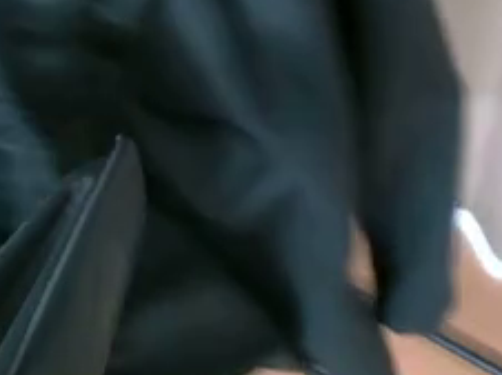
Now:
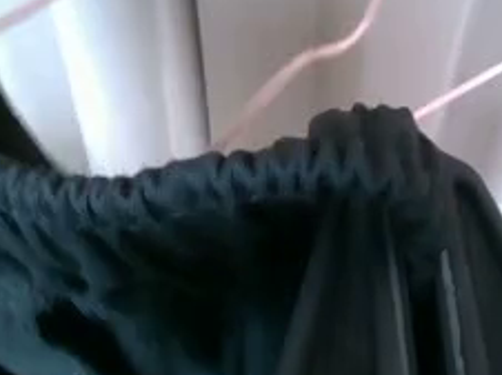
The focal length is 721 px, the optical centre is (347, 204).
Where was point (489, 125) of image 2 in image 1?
out of view
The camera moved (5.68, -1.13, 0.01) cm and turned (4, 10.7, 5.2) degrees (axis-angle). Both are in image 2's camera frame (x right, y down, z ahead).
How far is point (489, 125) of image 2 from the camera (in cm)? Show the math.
Same point in image 1: out of view, so can't triangulate
Depth ≈ 80.9 cm
